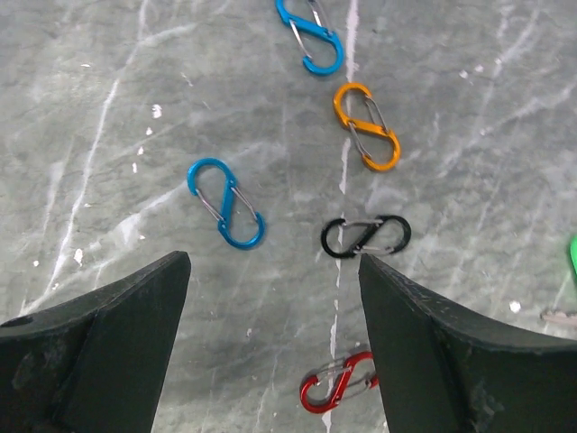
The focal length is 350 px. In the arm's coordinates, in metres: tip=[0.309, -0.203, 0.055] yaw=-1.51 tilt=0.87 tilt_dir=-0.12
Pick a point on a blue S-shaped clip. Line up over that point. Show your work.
Blue S-shaped clip: at (231, 191)
Where the gripper would land: (274, 251)
Gap right in the image ≈ -0.024 m
Gap up in the image ≈ 0.033 m
Image right, in the arm's axes = (cos(yaw), sin(yaw)) = (cos(-1.51), sin(-1.51)) = (0.061, -0.998)
Image up, in the arm's axes = (-sin(yaw), cos(yaw)) = (0.998, 0.061)
Move = gap right × image right + gap up × image up = -0.024 × (0.061, -0.998) + 0.033 × (0.998, 0.061) = (0.031, 0.026) m
New position = tip + move = (0.309, -0.203) + (0.031, 0.026) = (0.340, -0.177) m
Length of the move = √(0.031² + 0.026²) = 0.040 m
Lined up already (within 0.02 m)? 0.040 ≥ 0.02, so no
